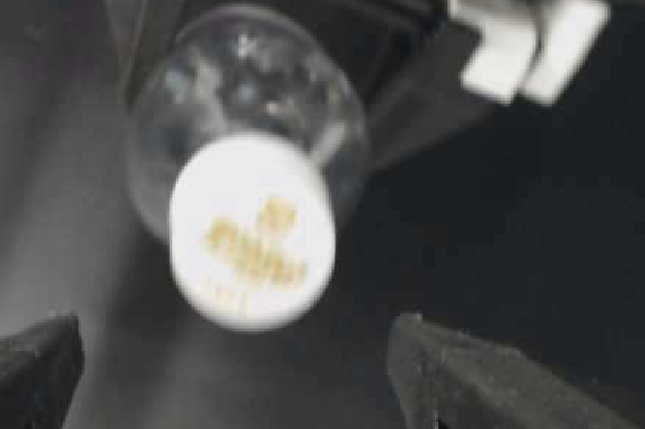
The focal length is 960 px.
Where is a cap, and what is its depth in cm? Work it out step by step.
Location: (250, 231)
Opposite edges: (169, 230), (334, 230)
Apparent size = 334 - 169 = 165 px
Physical size ≈ 3.1 cm
Distance = focal length · physical size / apparent size = 960 · 3.1 / 165 = 18.0 cm
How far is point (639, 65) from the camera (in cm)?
37.1
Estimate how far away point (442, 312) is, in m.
0.41
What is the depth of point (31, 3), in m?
0.36
